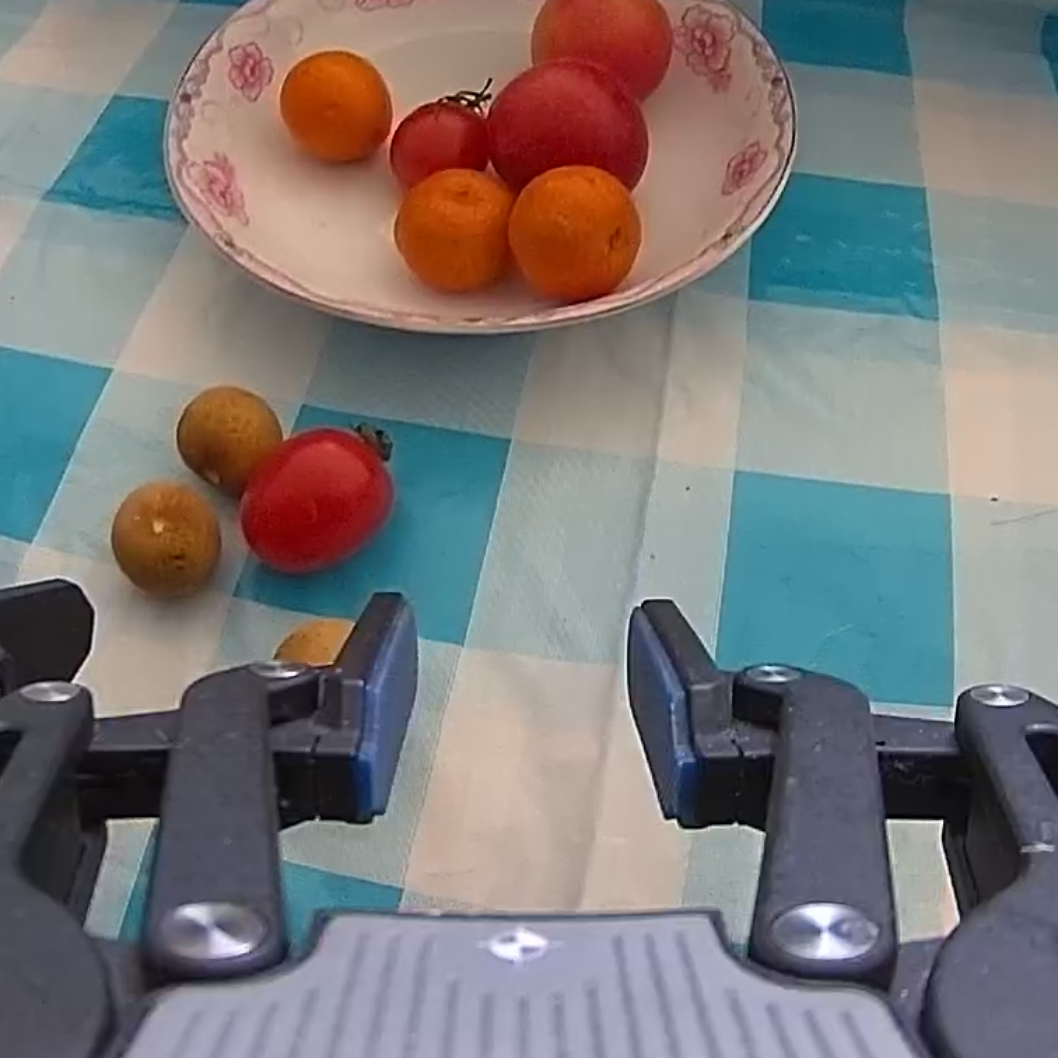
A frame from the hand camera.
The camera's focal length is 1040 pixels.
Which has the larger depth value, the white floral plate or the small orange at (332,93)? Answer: Of the two, the white floral plate and the small orange at (332,93), the farther is the white floral plate.
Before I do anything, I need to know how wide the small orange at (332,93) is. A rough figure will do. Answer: To grasp the small orange at (332,93), the gripper must open about 33 millimeters.
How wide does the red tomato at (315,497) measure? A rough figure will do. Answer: The real-world width of the red tomato at (315,497) is close to 36 millimeters.
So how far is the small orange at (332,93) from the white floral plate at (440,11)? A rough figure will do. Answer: The real-world distance between the small orange at (332,93) and the white floral plate at (440,11) is approximately 76 millimeters.
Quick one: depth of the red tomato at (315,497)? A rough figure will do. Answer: The red tomato at (315,497) is at a depth of 228 millimeters.
